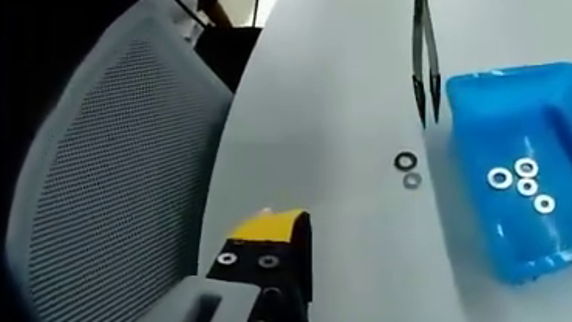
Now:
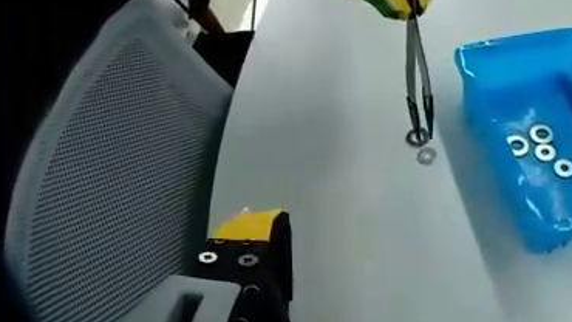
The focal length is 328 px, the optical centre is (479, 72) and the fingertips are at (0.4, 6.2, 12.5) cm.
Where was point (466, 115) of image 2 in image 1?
[452, 144]
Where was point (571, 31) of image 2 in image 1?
[563, 65]
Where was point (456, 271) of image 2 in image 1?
[432, 297]
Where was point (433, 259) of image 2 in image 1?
[410, 283]
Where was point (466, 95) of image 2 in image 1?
[454, 124]
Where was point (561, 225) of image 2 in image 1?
[537, 262]
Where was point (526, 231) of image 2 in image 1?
[501, 265]
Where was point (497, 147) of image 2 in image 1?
[479, 180]
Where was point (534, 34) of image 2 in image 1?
[525, 68]
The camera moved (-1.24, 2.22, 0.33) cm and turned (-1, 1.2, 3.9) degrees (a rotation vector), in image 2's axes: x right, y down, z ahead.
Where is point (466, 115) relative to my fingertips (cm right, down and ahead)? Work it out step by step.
In image 1: (452, 144)
Lens distortion: small
With the camera's turn undone = (452, 144) rotated by (1, -1.2, -3.9) degrees = (450, 140)
Disparity in y = 140 - 115 = 25 px
Pixels from centre = 140 - 72 = 68 px
Depth = (focal length × move down - pixels from centre × move ahead) / disparity = (328 × 2.22 - 68 × 0.33) / 25 = (728.16 - 22.44) / 25 = 705.72 / 25 = 28.2 cm
Right of the camera = (x - centre x) × depth / focal length = (466 - 479) × 28.2 / 328 = -1.1 cm
Down from the camera = (y - centre y) × depth / focal length = (115 - 72) × 28.2 / 328 = 3.7 cm
From the fingertips = (right, down, depth) - fingertips = (-1.1, 3.7, 28.2) - (0.4, 6.2, 12.5) = (-1.5, -2.5, 15.7) cm
Between the fingers? no
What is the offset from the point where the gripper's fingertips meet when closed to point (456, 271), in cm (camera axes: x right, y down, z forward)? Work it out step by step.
In image 1: (432, 297)
Lens distortion: too large to triangulate
Depth ≈ 17.6 cm
Right of the camera ≈ -1.4 cm
Down from the camera ≈ 12.4 cm
From the fingertips = (right, down, depth) - fingertips = (-1.4, 12.4, 17.6) - (0.4, 6.2, 12.5) = (-1.8, 6.2, 5.1) cm
Between the fingers? no
